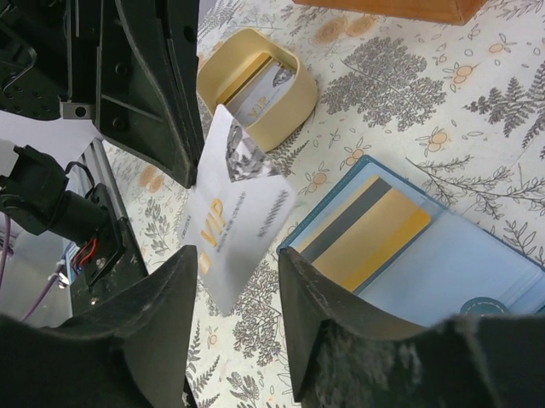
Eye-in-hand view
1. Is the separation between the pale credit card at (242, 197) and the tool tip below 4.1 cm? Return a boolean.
true
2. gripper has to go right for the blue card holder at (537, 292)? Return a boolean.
true
